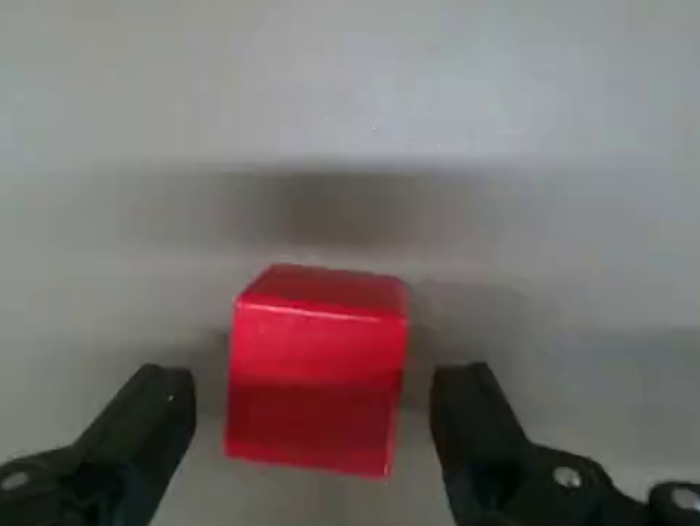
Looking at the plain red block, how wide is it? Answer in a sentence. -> It measures about 1.9 inches.
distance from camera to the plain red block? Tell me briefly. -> 6.1 inches or so.
